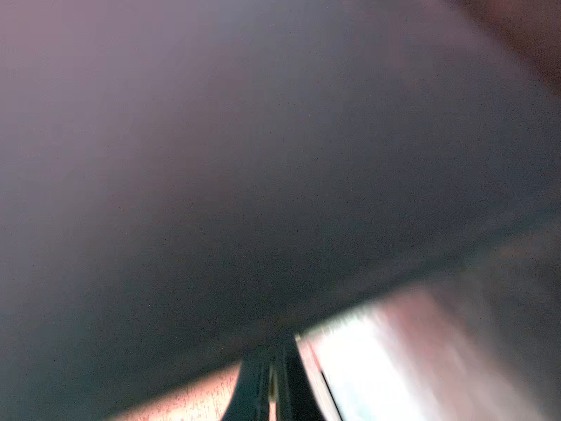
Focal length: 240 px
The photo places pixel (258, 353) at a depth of 3.1 inches.
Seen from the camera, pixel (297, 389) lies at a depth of 2.5 inches.
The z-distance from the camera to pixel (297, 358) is 3.0 inches.
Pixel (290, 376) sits 2.7 inches from the camera.
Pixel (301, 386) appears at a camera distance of 2.6 inches.
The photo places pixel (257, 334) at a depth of 2.4 inches.
